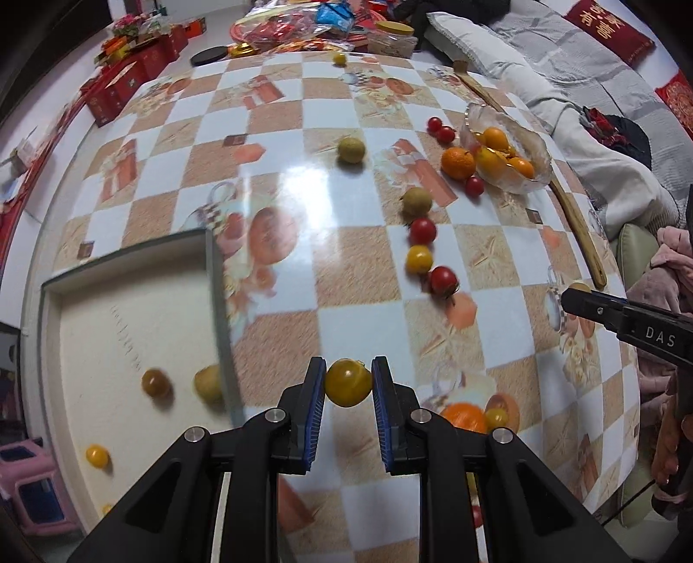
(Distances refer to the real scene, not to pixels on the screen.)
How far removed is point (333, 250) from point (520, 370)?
19.0cm

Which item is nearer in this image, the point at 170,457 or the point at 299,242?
the point at 170,457

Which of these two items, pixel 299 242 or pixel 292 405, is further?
pixel 299 242

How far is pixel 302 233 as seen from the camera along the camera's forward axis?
206mm

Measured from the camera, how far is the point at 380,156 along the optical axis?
9.46 inches

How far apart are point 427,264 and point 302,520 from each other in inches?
8.48

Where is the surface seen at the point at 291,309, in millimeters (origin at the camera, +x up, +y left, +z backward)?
(-10, 41, -187)

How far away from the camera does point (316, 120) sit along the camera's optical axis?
0.25 m

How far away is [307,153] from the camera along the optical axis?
232 mm

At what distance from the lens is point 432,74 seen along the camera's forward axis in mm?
326

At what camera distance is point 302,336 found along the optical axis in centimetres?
18.2

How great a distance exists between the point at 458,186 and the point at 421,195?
0.232ft

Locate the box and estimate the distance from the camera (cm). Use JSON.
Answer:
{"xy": [129, 277], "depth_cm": 17.0}

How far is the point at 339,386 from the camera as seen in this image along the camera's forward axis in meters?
0.10

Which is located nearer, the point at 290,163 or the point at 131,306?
the point at 131,306

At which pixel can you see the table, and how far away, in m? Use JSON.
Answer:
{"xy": [282, 182], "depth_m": 0.218}

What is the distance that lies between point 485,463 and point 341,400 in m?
0.06

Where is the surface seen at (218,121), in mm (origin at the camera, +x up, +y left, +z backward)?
(206, 155, -239)

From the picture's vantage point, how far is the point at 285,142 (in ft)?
0.77
